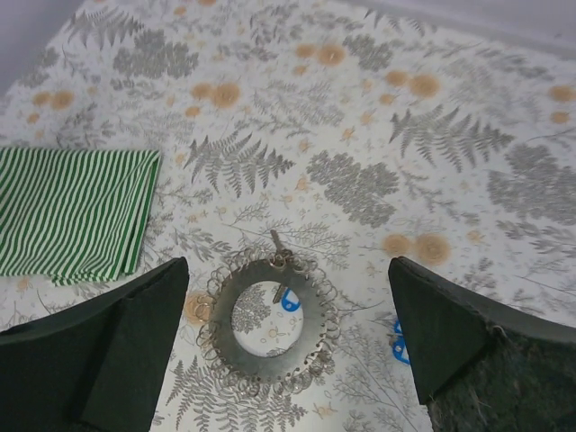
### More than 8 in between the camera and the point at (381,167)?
Yep

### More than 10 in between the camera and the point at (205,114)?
Yep

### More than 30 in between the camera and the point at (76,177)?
Nope

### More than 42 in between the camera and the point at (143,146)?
Nope

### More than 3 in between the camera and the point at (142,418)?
Yep

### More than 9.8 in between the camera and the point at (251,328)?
Yep

